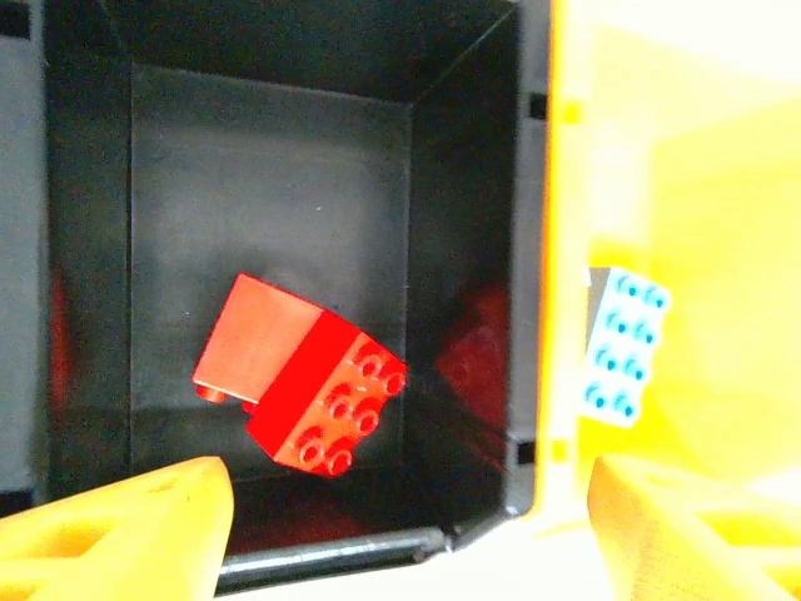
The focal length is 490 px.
**Question:** Scanning sideways across the image, starting from which edge, left or right, would the yellow container at x=676, y=188 turn up later?
**Answer:** left

**Question:** If the light blue brick at x=625, y=349 shifted slightly right in the frame, would the horizontal distance between the light blue brick at x=625, y=349 and the red legos at x=307, y=395 shrink?
**Answer:** no

**Question:** If a person has spotted the red legos at x=307, y=395, is looking rightward in the picture the right advice for finding the light blue brick at x=625, y=349?
**Answer:** yes

